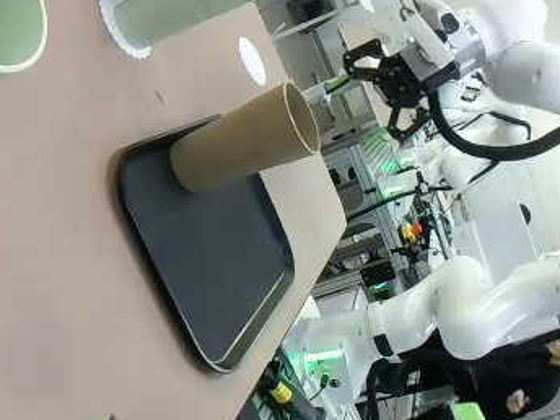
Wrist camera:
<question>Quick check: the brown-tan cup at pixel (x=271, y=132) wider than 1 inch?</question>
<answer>Yes</answer>
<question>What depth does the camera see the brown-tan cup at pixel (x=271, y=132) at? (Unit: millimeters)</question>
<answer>Around 602 millimeters.</answer>
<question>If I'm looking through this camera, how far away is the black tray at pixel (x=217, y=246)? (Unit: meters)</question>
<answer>Its depth is about 0.694 meters.</answer>
